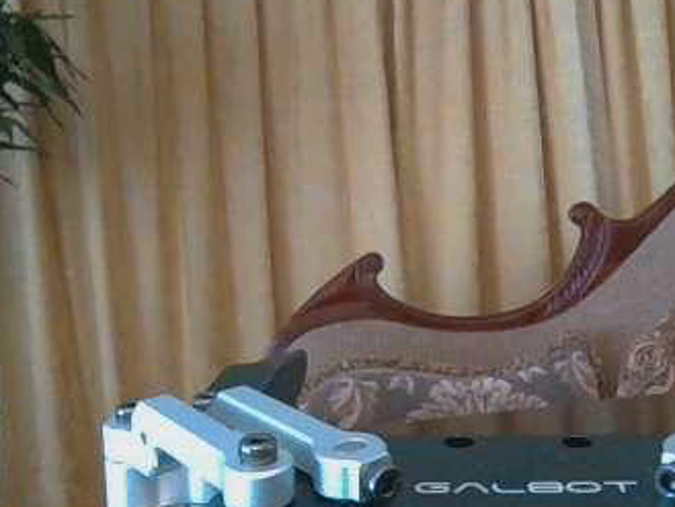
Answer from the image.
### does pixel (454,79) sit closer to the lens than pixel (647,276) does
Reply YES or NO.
NO.

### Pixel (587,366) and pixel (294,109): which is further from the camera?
Pixel (294,109).

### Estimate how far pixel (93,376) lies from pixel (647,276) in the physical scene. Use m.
1.7 meters.

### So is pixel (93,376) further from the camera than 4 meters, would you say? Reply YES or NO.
NO.

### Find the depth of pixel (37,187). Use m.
2.6 meters.

